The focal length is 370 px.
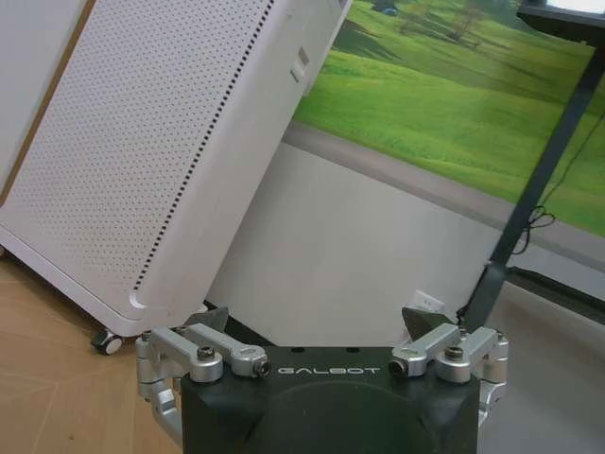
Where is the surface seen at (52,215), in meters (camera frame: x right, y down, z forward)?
(-0.631, -0.038, 0.943)

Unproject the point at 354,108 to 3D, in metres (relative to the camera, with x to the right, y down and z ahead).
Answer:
(0.189, -0.405, 1.228)

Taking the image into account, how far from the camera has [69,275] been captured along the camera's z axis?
35.47 inches

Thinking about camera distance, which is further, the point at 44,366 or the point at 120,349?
the point at 120,349

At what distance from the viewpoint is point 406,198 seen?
1.14 metres

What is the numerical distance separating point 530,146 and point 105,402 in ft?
4.03

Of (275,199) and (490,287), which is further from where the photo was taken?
(275,199)

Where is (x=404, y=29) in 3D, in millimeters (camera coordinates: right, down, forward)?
(348, -657, 1204)

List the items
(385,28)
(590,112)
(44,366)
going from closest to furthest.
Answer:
(44,366) → (590,112) → (385,28)

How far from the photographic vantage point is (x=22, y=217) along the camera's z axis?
98.0cm

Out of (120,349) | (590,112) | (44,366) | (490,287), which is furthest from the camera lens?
(590,112)

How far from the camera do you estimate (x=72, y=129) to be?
95.6 centimetres

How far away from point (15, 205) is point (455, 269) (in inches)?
48.80

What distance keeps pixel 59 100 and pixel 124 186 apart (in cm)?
35.2

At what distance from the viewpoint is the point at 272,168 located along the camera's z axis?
4.270ft

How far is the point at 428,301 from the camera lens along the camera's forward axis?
1083 millimetres

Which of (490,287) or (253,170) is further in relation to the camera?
(253,170)

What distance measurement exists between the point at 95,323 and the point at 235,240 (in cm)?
51.9

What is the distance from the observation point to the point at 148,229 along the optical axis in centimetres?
84.0

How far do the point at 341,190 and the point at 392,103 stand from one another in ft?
1.06

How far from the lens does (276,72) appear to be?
0.89 metres

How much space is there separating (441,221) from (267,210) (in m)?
0.57

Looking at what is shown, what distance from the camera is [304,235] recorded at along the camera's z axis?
4.055 feet
